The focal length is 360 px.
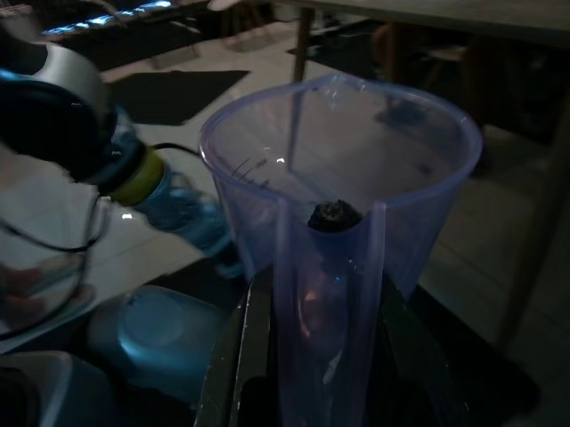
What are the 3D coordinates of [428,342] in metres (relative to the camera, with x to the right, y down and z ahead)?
(0.029, 0.027, 0.072)

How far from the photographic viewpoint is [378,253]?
0.08 metres

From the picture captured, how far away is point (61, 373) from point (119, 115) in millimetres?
212

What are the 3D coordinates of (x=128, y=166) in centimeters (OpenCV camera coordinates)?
(-13.5, -3.5, 30.8)

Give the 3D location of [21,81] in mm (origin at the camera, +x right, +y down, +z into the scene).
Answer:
(-177, -85, 241)

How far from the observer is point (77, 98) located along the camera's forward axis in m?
0.26

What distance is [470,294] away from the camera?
87.6 centimetres

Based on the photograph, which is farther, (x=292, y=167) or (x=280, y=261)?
(x=292, y=167)

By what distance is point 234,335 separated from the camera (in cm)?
7.3

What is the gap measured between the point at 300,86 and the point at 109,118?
0.20m

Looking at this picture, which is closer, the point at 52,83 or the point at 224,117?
the point at 224,117

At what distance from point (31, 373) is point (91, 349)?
72 millimetres

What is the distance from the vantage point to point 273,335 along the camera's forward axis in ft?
0.24

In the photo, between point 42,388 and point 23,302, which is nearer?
point 42,388

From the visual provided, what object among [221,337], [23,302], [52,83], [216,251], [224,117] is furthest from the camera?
[23,302]

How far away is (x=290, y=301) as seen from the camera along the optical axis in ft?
0.26

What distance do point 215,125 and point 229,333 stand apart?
0.287ft

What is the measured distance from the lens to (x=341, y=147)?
166 mm

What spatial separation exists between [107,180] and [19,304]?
0.95 metres

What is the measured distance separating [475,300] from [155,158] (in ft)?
2.73

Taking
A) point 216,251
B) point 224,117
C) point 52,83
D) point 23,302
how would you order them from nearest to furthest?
1. point 224,117
2. point 52,83
3. point 216,251
4. point 23,302

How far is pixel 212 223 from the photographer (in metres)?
0.38

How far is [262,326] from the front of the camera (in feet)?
0.24
